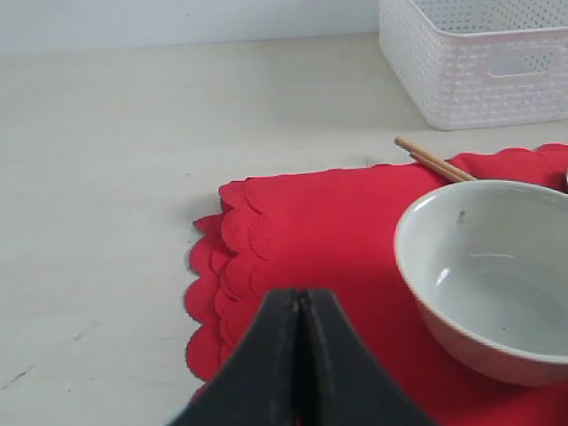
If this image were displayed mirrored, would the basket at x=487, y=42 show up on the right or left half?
left
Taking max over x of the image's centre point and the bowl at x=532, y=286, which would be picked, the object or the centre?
the object
